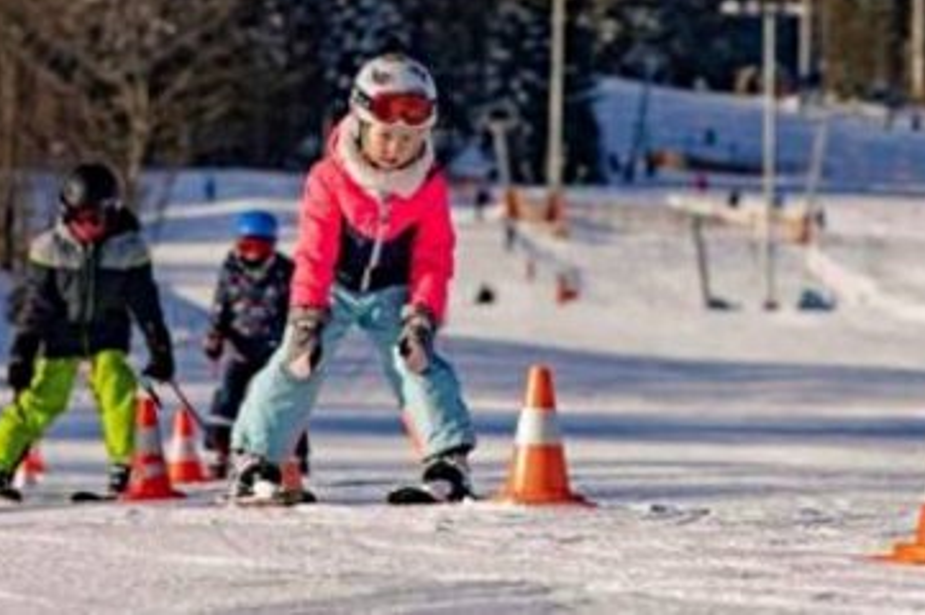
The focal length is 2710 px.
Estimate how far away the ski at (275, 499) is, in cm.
1071.1
